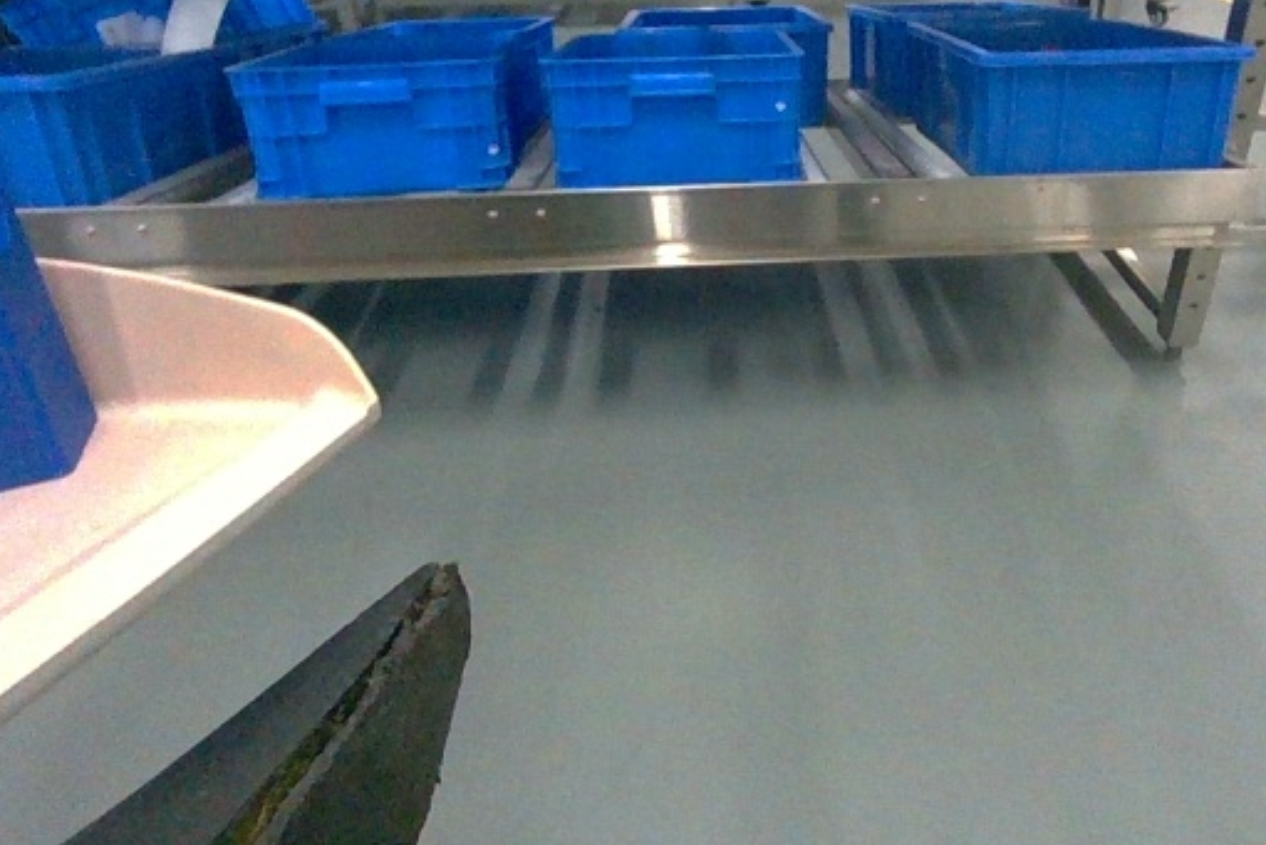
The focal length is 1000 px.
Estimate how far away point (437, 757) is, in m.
0.094
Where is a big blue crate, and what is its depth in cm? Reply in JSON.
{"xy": [675, 102], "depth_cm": 122.1}
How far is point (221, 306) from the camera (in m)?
0.304
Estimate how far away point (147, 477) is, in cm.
28.1
